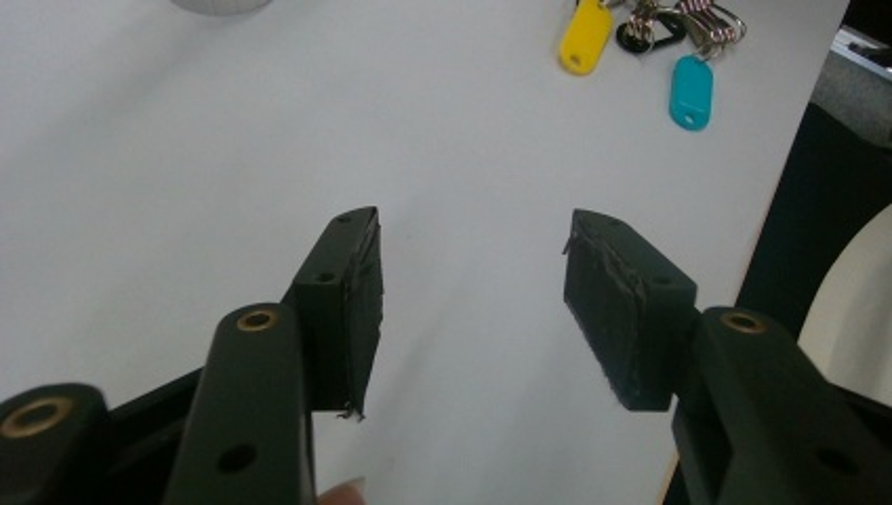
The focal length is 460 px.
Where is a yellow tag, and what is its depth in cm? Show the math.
Position in the image: (583, 34)
Opposite edges: (566, 27), (605, 47)
Span in pixels = √((605 - 566)² + (47 - 27)²) = 44 px
Real span ≈ 2.3 cm
Distance from the camera = focal length × real span / span in pixels = 460 × 2.3 / 44 = 24.0 cm
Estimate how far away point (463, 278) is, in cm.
18.4
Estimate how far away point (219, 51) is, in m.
0.209
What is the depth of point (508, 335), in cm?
17.8
